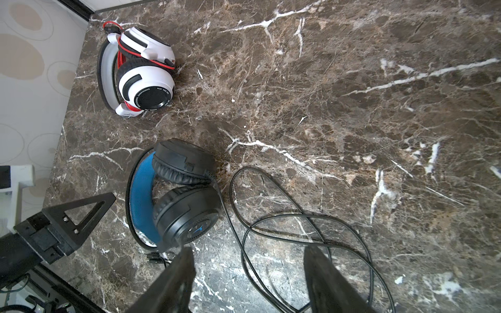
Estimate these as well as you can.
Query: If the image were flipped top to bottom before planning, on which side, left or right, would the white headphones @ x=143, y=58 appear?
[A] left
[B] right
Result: A
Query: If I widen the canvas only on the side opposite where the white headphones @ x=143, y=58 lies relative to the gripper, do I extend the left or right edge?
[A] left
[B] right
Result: B
